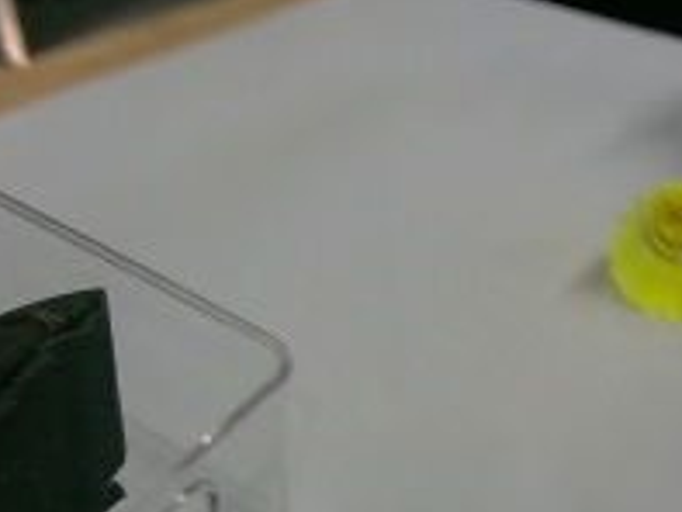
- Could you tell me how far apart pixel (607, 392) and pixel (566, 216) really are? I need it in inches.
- 5.0 inches.
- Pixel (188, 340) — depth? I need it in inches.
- 8.7 inches.
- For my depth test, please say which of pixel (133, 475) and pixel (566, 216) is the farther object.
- Pixel (566, 216).
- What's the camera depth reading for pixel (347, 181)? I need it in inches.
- 16.2 inches.
